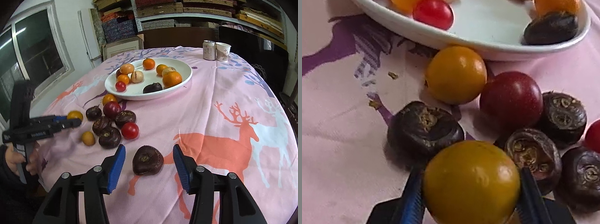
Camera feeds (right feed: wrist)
> I want the one farther from the camera, the round yellow-orange fruit at x=472, y=197 or the white oval plate at x=475, y=27.
Checking the round yellow-orange fruit at x=472, y=197 against the white oval plate at x=475, y=27, the farther from the camera turns out to be the white oval plate.
> 0.71in: is the round yellow-orange fruit at x=472, y=197 wider than that?
yes
